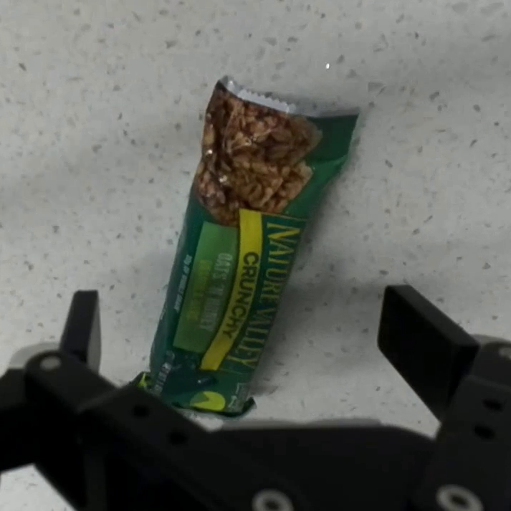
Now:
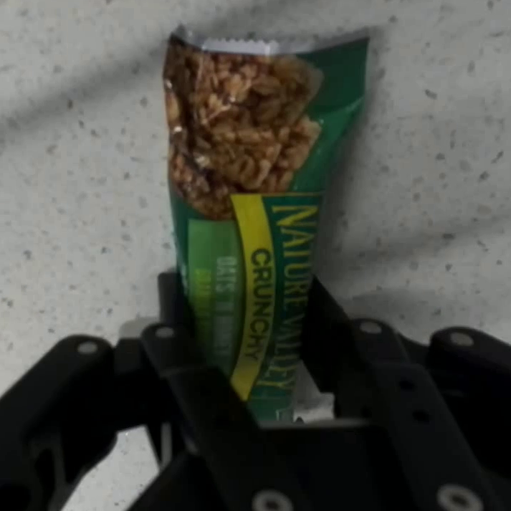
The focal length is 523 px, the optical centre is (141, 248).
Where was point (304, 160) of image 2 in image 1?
[297, 193]
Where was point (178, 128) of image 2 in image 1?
[210, 151]
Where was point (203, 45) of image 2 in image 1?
[238, 94]
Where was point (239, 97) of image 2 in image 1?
[259, 138]
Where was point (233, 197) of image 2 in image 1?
[241, 210]
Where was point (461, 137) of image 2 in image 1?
[404, 199]
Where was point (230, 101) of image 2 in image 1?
[252, 140]
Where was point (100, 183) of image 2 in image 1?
[129, 182]
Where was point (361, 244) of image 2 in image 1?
[319, 266]
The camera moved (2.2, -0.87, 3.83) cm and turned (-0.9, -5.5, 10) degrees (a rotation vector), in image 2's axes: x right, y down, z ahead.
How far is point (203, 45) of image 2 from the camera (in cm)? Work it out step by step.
In image 1: (238, 94)
Lens distortion: small
Corrected for the turn = (238, 94) rotated by (0.9, 5.5, -10) degrees = (261, 62)
Parallax in x = 261 − 203 = 58 px
Pixels from centre = 261 − 141 = 120 px
Depth = (focal length × move right − pixels from centre × move ahead) ÷ parallax = (523 × 2.2 − 120 × 3.83) ÷ 58 = (1150.6 − 459.6) ÷ 58 = 691 ÷ 58 = 11.9 cm
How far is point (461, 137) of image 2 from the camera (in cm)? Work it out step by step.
In image 1: (404, 199)
Lens distortion: small
Corrected for the turn = (404, 199) rotated by (0.9, 5.5, -10) degrees = (456, 136)
Parallax in x = 456 − 461 = -5 px, too small to triangulate
Depth by eye ≈ 14.6 cm
